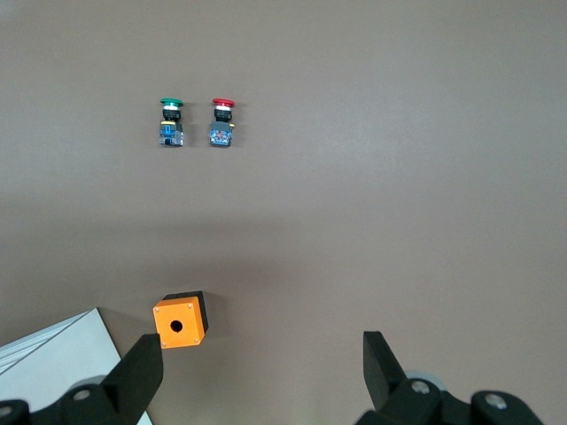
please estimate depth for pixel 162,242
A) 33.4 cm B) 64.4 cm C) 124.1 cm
B)
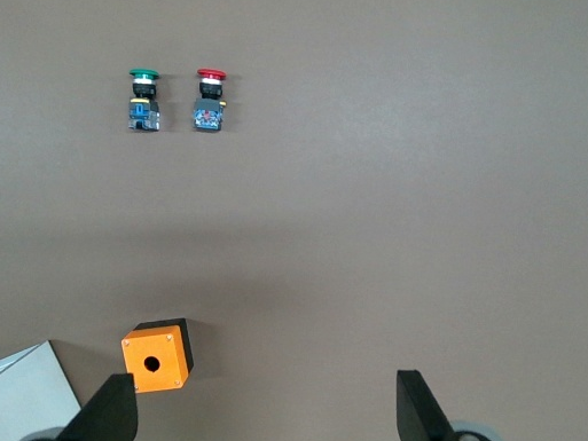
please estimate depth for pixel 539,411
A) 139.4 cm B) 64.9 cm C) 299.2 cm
B)
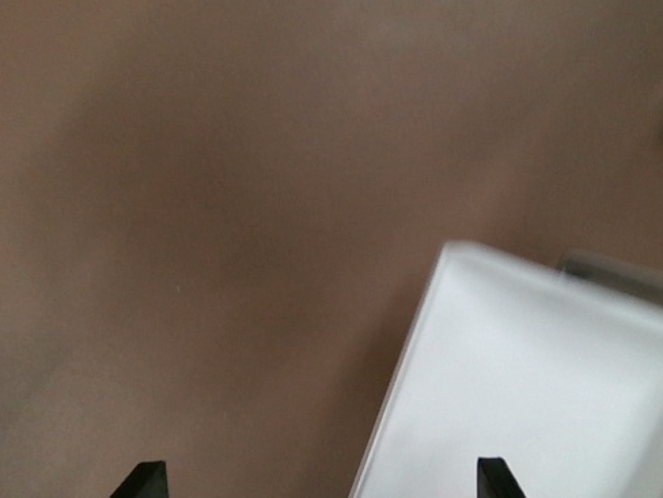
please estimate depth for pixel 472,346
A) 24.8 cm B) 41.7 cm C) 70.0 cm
A)
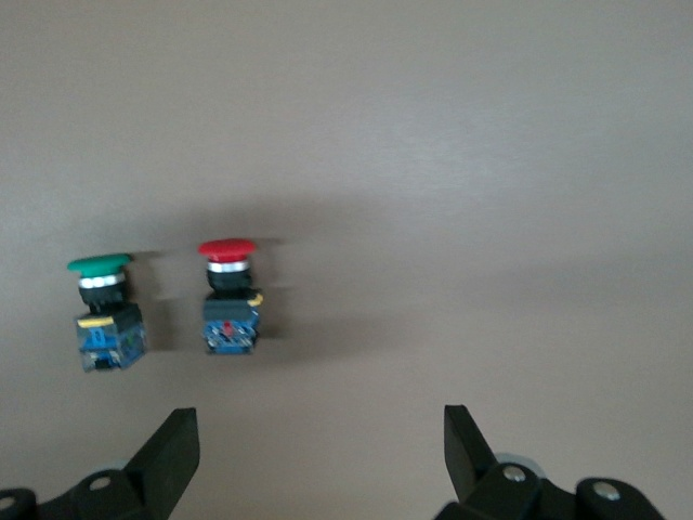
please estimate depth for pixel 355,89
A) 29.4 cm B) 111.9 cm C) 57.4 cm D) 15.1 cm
A)
